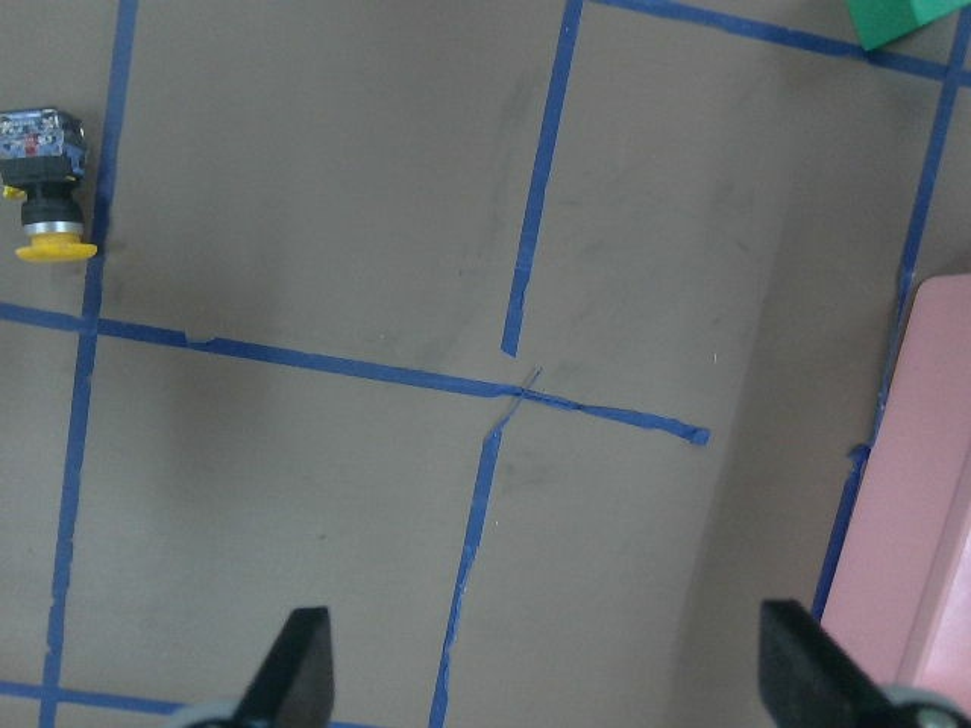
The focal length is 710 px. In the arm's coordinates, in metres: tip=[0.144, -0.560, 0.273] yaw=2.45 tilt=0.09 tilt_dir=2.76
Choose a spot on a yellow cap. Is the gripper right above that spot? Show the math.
Yellow cap: pixel (52, 246)
Where the gripper would land: (474, 427)
Offset right in the image ≈ -0.220 m
Offset up in the image ≈ 0.111 m
Image right, in the arm's axes = (cos(yaw), sin(yaw)) = (cos(2.45), sin(2.45)) = (-0.770, 0.638)
Image up, in the arm's axes = (-sin(yaw), cos(yaw)) = (-0.638, -0.770)
Move = offset right × image right + offset up × image up = -0.220 × (-0.770, 0.638) + 0.111 × (-0.638, -0.770) = (0.099, -0.226) m
New position = tip + move = (0.144, -0.560) + (0.099, -0.226) = (0.243, -0.786) m
Length of the move = √(0.099² + (-0.226)²) = 0.247 m
Lined up (within 0.02 m)? 0.247 ≥ 0.02, so no
